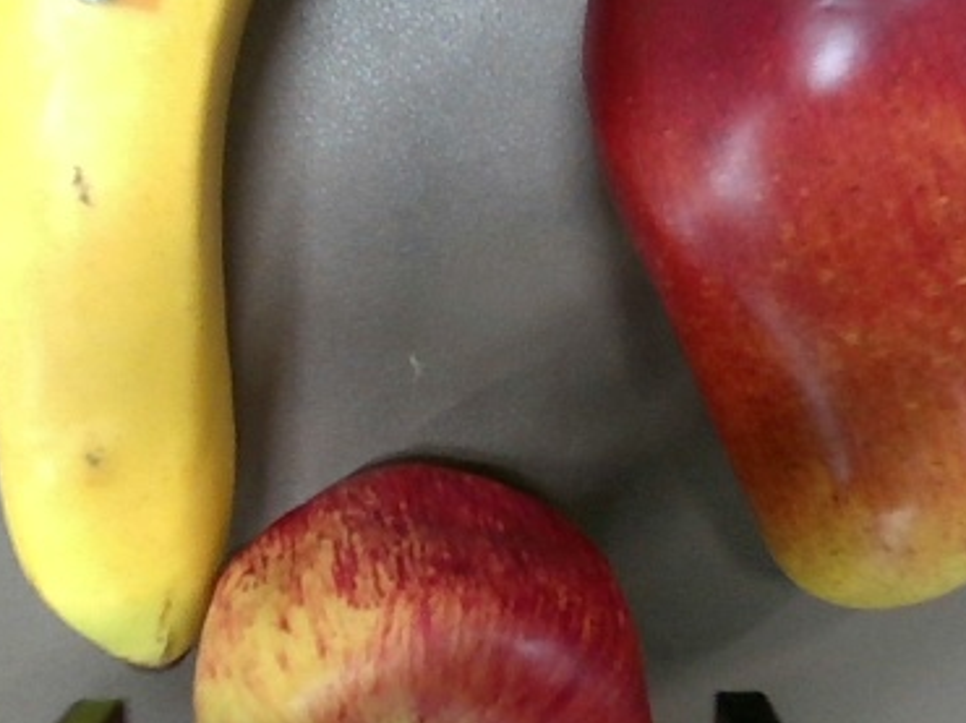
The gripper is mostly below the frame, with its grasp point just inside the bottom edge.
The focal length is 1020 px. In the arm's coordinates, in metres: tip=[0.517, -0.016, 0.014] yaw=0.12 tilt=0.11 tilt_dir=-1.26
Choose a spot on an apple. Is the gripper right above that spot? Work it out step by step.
Apple: at (429, 716)
Where the gripper would land: (427, 720)
Gap right in the picture: about 0.002 m
Gap up in the picture: about 0.020 m
Picture right, in the arm's axes = (cos(yaw), sin(yaw)) = (cos(0.12), sin(0.12)) = (0.993, 0.120)
Picture up, in the arm's axes = (-sin(yaw), cos(yaw)) = (-0.120, 0.993)
Move = gap right * picture right + gap up * picture up = 0.002 * (0.993, 0.120) + 0.020 * (-0.120, 0.993) = (0.000, 0.020) m
Target = tip + move = (0.517, -0.016) + (0.000, 0.020) = (0.517, 0.004) m
Distance to move = sqrt(0.000^2 + 0.020^2) = 0.02000 m
Lined up (within 0.02 m)? 0.02000 >= 0.02, so no
